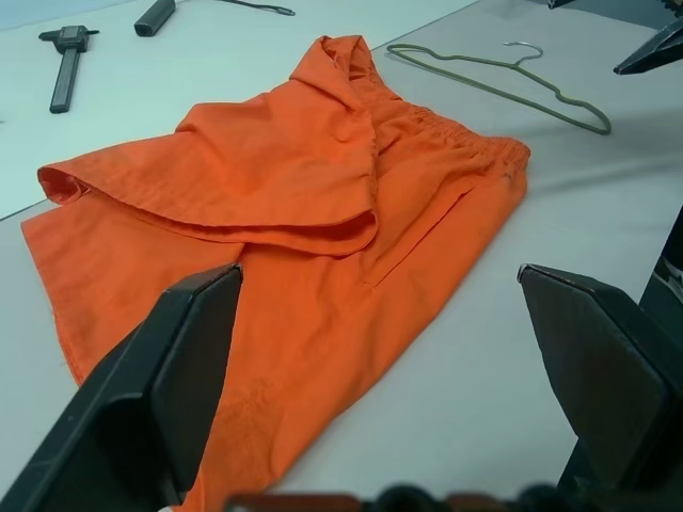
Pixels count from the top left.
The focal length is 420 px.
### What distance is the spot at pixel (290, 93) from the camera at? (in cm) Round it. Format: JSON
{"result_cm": 40}

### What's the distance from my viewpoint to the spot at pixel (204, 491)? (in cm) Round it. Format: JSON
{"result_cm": 17}

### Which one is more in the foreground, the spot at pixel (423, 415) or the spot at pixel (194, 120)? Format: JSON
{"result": "spot at pixel (423, 415)"}

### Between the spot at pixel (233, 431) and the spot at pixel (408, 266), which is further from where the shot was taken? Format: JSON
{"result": "spot at pixel (408, 266)"}

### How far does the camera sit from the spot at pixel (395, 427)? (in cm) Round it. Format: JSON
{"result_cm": 20}

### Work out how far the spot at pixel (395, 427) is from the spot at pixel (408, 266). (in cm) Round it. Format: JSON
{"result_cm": 10}

